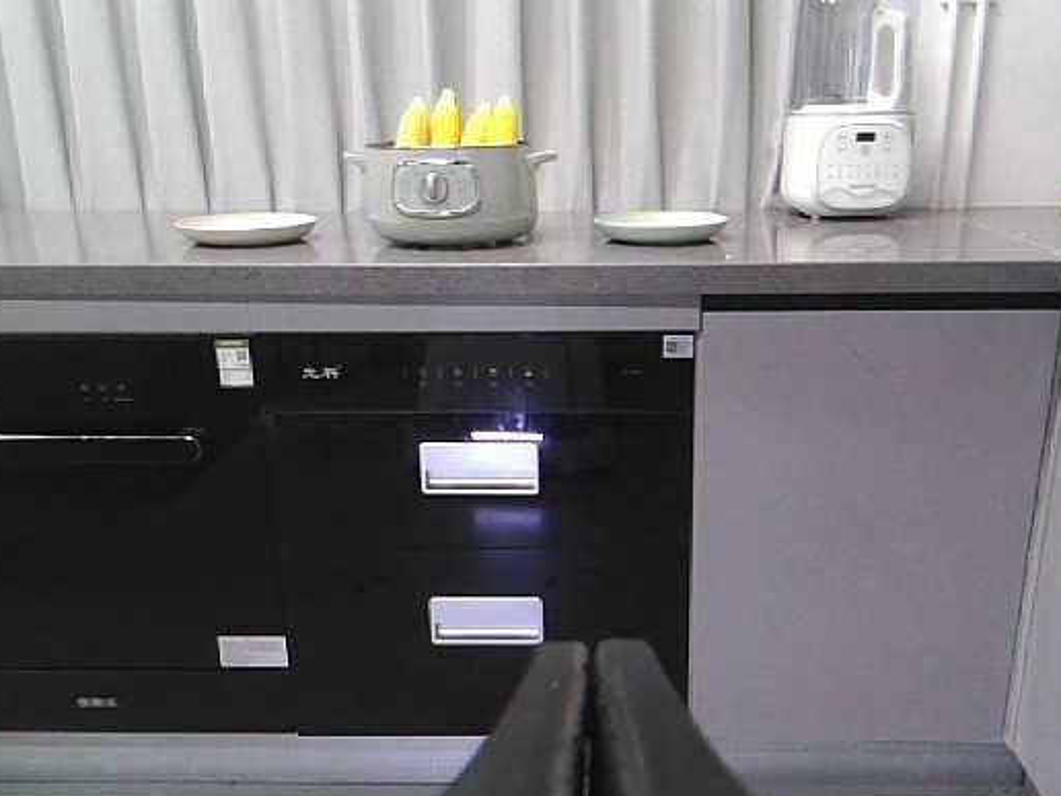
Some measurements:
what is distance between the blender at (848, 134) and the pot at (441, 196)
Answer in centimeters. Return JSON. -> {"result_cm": 69.0}
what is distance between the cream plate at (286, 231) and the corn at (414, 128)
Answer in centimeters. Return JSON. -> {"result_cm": 24.0}
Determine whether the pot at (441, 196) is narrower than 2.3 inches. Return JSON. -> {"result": false}
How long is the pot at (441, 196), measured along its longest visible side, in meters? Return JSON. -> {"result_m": 0.237}
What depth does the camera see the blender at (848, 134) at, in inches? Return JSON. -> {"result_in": 64.5}
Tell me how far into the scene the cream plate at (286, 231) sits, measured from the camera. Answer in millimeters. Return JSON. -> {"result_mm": 1461}
